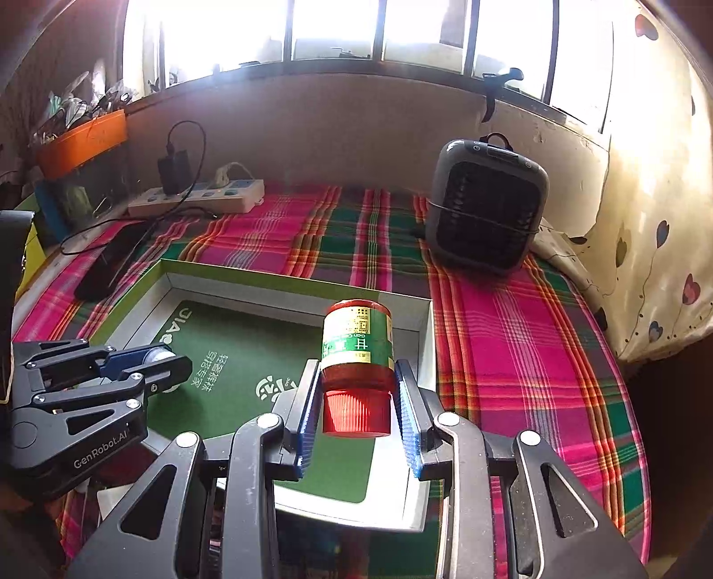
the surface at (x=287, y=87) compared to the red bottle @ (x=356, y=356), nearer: The red bottle @ (x=356, y=356).
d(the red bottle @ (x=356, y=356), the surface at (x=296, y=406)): 3.0 cm.
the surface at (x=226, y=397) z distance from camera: 15.8 cm.
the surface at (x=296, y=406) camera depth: 8.4 cm.
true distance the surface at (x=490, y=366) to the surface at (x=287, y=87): 45.6 cm.
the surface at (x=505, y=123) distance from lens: 31.1 cm.
